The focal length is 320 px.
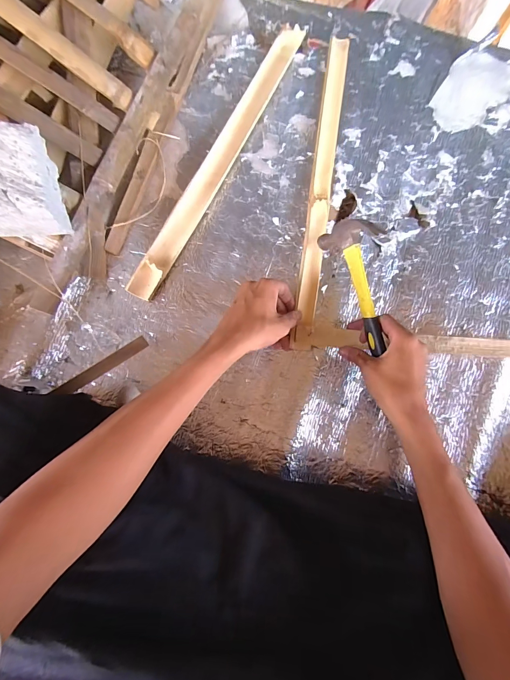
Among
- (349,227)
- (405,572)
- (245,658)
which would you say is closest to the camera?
(245,658)

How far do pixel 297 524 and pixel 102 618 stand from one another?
19.2 centimetres

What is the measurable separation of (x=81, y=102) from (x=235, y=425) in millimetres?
520

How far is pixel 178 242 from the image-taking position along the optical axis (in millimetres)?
493

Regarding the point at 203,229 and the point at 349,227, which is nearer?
the point at 349,227

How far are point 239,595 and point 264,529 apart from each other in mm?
60

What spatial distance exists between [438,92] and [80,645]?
828 millimetres

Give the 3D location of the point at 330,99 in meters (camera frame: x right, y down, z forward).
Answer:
(0.120, -0.385, 0.511)

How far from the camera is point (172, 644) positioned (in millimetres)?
273

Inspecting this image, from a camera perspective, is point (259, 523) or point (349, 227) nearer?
point (259, 523)

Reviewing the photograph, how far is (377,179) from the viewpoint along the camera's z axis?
20.13 inches

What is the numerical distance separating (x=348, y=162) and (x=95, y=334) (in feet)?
1.583

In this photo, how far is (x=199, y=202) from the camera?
19.64 inches

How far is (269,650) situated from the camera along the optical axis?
0.936 feet

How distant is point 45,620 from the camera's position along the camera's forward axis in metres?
0.256

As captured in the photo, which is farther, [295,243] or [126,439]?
[295,243]

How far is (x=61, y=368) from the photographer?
0.481m

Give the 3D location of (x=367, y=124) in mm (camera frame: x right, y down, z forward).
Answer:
(184, -352, 522)

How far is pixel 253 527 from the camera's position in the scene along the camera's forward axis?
336mm

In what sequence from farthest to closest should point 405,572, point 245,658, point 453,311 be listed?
point 453,311 → point 405,572 → point 245,658

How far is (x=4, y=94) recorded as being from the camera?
43.0cm

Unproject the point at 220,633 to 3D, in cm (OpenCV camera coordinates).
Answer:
(-3.1, 26.3, 28.6)

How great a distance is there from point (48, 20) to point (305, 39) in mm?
396
